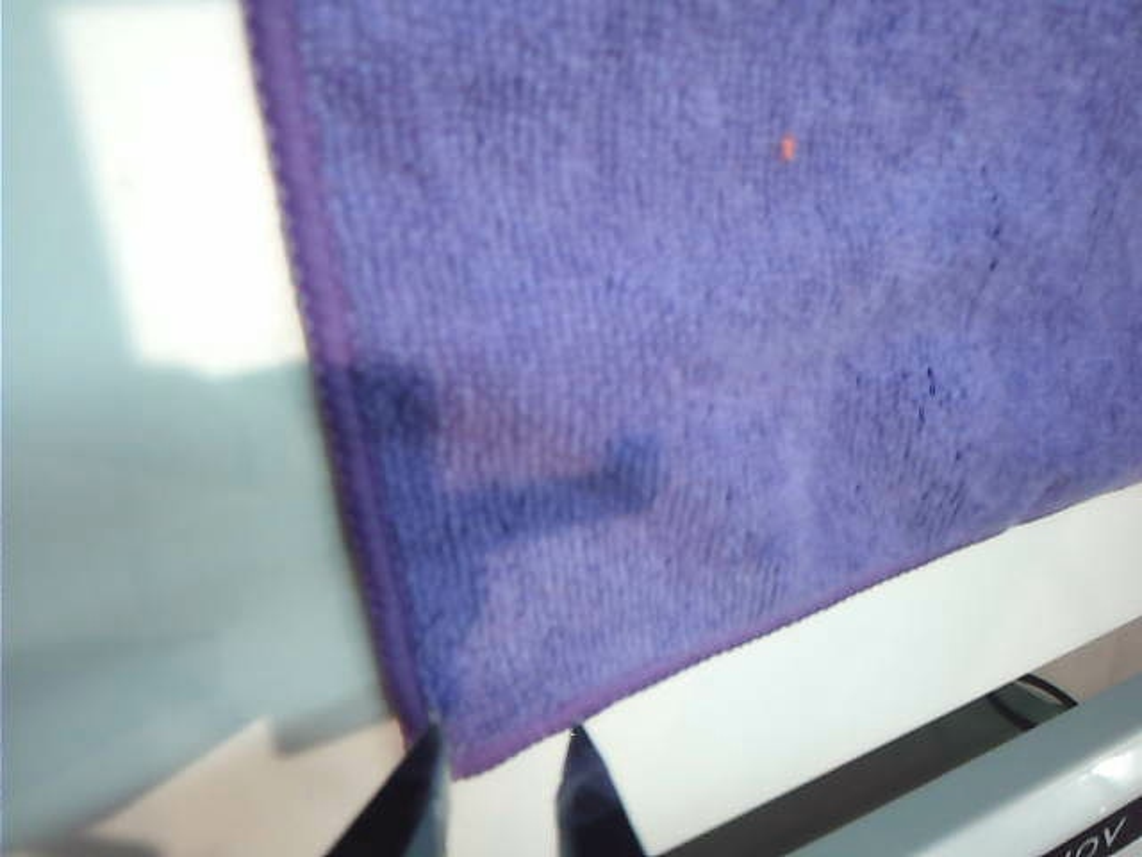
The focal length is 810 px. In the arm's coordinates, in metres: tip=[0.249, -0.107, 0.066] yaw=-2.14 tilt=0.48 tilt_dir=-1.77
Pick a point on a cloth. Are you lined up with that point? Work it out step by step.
Cloth: pixel (719, 311)
Spot straight below the gripper: (430, 613)
Gap right in the picture ≈ 0.045 m
Gap up in the picture ≈ 0.045 m
Picture right, in the arm's axes = (cos(yaw), sin(yaw)) = (cos(-2.14), sin(-2.14)) = (-0.539, -0.842)
Picture up, in the arm's axes = (-sin(yaw), cos(yaw)) = (0.842, -0.539)
Move = gap right × picture right + gap up × picture up = 0.045 × (-0.539, -0.842) + 0.045 × (0.842, -0.539) = (0.014, -0.062) m
Target = tip + move = (0.249, -0.107) + (0.014, -0.062) = (0.263, -0.169) m
Length of the move = √(0.014² + (-0.062)²) = 0.064 m
Lined up (within 0.02 m)? 0.064 ≥ 0.02, so no
